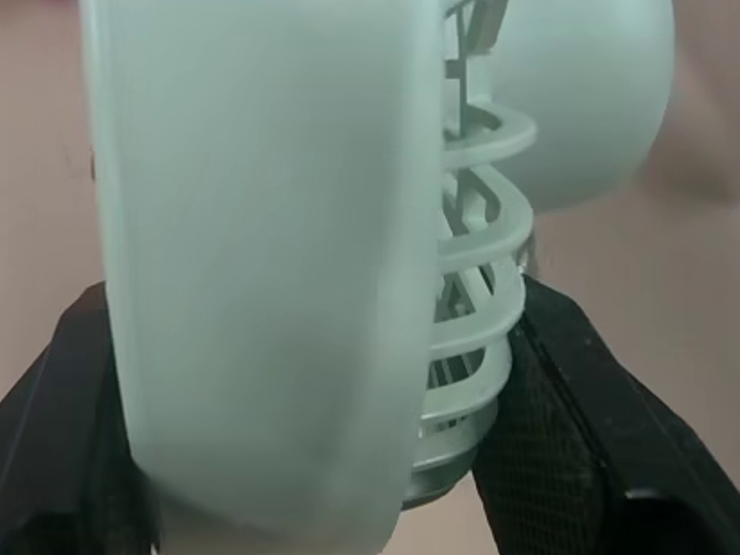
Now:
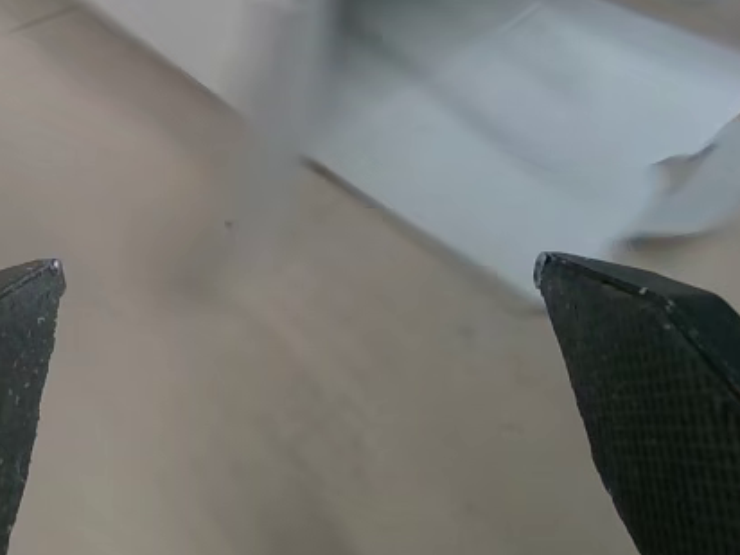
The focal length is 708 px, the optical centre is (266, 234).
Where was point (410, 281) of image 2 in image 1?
out of view
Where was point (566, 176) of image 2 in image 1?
out of view
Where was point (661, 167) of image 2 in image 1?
out of view
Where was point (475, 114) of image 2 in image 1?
out of view
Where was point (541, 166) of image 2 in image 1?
out of view
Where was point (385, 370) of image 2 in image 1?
out of view
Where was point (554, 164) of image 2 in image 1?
out of view
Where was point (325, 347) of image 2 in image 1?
out of view
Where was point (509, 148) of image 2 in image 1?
out of view
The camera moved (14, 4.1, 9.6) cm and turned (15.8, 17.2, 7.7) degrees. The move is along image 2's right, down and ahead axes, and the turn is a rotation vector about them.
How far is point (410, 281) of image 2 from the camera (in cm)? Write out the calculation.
Match in image 1: out of view, so can't triangulate
Depth ≈ 19.7 cm
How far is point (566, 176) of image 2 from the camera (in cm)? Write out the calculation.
Match in image 1: out of view, so can't triangulate
Depth ≈ 22.1 cm
